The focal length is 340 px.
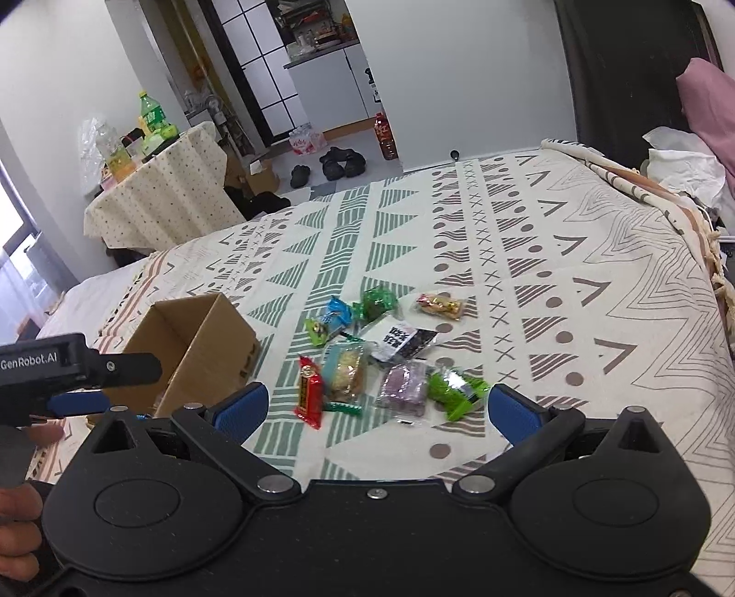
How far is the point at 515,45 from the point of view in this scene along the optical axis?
3.498 ft

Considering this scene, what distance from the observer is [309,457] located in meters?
0.289

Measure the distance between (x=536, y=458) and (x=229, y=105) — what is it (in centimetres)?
370.5

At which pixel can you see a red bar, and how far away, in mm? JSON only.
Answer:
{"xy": [309, 393], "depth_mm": 304}

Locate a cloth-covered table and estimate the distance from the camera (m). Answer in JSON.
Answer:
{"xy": [161, 193], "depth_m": 0.870}

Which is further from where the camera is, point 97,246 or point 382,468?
point 97,246

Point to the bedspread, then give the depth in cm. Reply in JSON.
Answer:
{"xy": [551, 285], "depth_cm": 33.5}

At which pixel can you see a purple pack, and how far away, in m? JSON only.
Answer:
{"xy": [404, 384], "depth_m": 0.285}

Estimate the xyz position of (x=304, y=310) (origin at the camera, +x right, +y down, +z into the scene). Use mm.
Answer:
(-97, 13, 453)

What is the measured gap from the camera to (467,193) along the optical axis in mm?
520

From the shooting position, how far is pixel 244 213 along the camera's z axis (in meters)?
1.535

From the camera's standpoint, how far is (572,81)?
0.467 metres

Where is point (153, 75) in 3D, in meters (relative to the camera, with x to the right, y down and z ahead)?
(-1.260, -1.272, 1.299)

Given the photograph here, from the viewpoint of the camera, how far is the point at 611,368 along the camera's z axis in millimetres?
246

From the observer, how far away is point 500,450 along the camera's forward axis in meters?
0.240

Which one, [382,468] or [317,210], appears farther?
[317,210]

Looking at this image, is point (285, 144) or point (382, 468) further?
point (285, 144)

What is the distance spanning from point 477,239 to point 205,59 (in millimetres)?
3532

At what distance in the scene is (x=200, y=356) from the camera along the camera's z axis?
31.3cm

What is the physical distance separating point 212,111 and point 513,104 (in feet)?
8.809

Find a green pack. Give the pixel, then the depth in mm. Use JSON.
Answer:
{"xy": [455, 391], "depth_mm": 268}

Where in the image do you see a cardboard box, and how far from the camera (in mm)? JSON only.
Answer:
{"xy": [216, 349], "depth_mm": 336}

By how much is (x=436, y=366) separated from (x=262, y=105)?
349.7 centimetres
